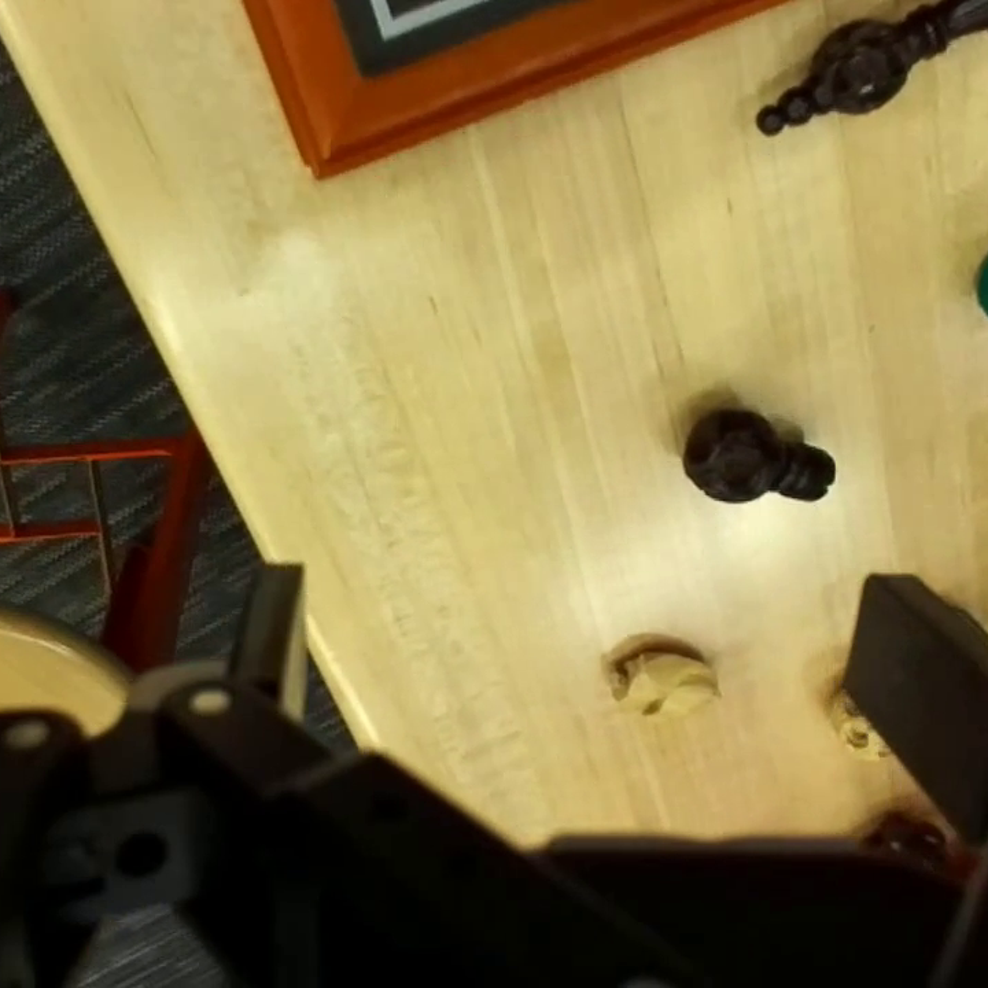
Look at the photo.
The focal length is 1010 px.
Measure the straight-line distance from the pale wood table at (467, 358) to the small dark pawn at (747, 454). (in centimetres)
7.9 cm

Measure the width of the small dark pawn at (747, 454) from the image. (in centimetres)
2.3 cm

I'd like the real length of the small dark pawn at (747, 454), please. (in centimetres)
4.1 cm

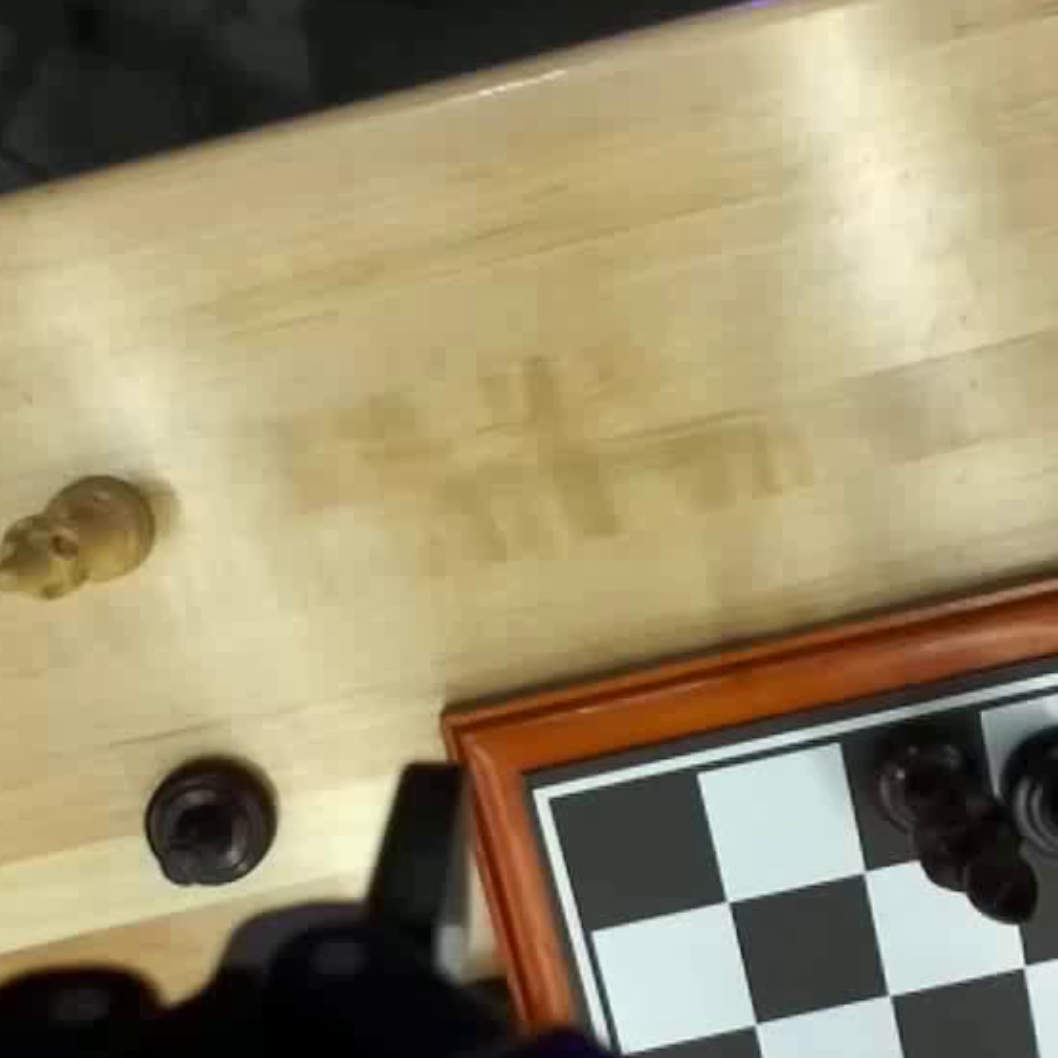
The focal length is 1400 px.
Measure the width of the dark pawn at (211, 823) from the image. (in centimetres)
3.7 cm

